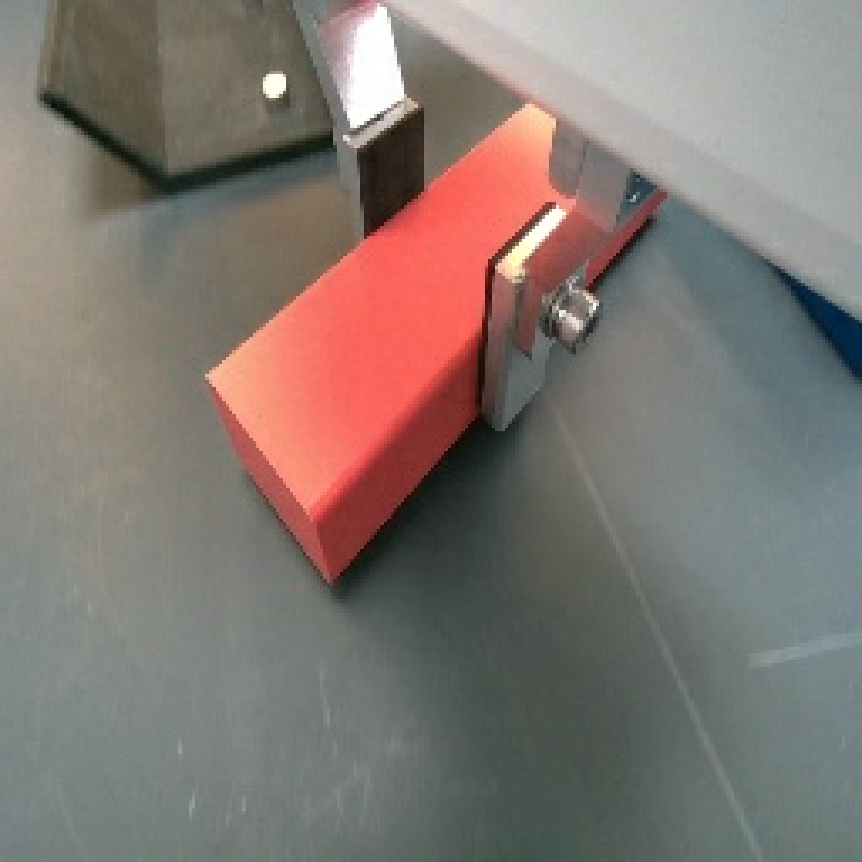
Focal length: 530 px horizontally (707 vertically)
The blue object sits 153 mm from the camera.
